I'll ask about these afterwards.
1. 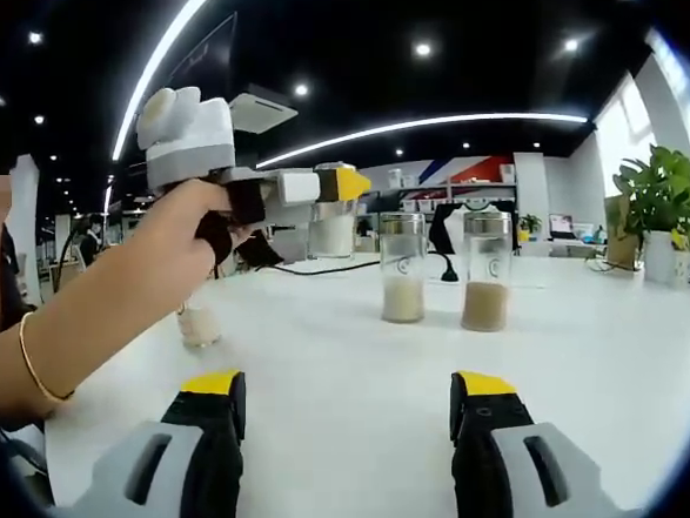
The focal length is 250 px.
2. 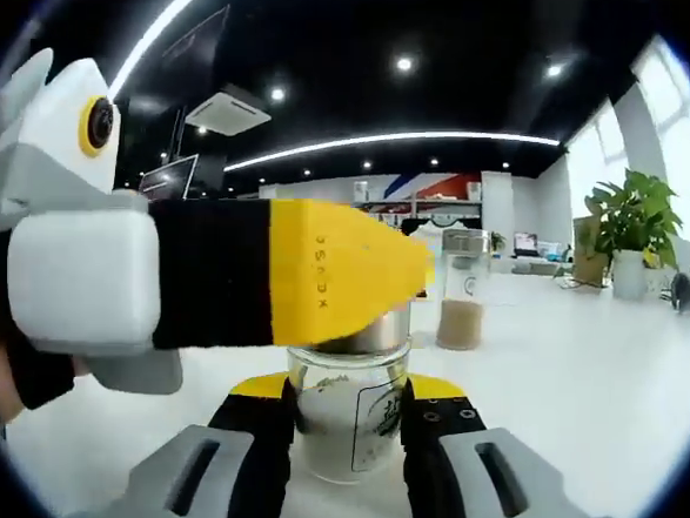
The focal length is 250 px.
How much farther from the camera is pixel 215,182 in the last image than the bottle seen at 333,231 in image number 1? 1504 millimeters
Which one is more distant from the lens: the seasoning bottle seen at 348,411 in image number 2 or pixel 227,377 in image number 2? pixel 227,377 in image number 2
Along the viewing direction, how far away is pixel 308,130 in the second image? ~3930 millimeters
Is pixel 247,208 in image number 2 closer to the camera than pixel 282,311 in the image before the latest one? yes
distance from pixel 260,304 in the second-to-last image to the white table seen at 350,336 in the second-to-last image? ~182 millimeters
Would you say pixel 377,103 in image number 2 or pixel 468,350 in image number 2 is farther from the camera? pixel 377,103 in image number 2
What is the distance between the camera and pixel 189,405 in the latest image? ~119 millimeters
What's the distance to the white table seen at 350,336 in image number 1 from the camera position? ~241 millimeters
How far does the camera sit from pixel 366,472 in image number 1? ~80 millimeters
